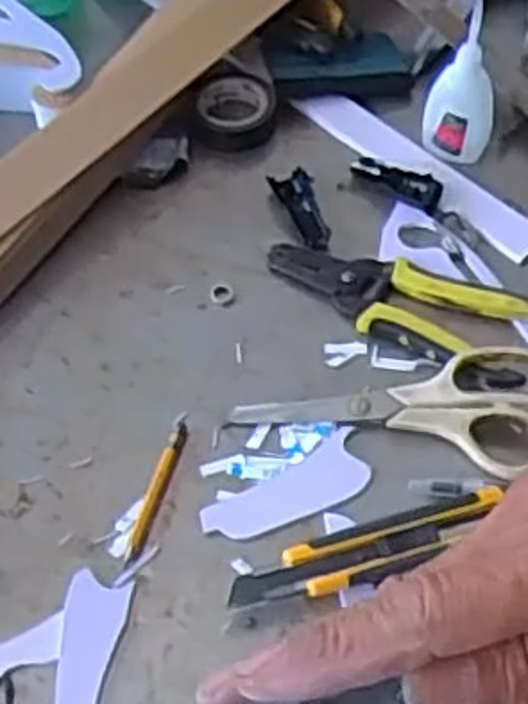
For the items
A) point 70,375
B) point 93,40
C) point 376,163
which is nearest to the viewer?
point 70,375

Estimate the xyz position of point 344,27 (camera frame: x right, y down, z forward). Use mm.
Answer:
(57, -225, 744)

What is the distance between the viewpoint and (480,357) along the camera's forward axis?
58.5 cm

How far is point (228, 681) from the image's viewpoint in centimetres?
25.9

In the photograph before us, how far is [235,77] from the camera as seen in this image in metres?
0.737

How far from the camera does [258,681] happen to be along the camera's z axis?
24.3 centimetres

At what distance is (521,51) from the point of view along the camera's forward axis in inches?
29.64

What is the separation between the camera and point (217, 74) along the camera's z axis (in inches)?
29.03

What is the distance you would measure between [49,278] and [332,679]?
45.8 centimetres

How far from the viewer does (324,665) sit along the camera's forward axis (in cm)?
23.7

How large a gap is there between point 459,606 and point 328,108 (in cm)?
53.5

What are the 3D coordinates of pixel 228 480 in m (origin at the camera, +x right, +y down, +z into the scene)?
(-0.019, 0.071, 0.564)

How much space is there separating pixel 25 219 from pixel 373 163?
0.225 m

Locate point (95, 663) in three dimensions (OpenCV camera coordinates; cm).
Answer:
(-8.3, 15.4, 50.3)

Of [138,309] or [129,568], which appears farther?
[138,309]

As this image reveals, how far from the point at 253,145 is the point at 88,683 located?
373mm

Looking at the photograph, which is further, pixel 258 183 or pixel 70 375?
pixel 258 183

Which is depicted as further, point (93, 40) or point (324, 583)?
point (93, 40)

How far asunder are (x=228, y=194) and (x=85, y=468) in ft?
0.717

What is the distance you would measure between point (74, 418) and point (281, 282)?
0.501ft

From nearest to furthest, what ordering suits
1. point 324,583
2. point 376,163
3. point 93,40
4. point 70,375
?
point 324,583, point 70,375, point 376,163, point 93,40

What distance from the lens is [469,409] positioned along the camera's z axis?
57.0 centimetres

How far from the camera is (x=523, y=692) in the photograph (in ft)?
0.797
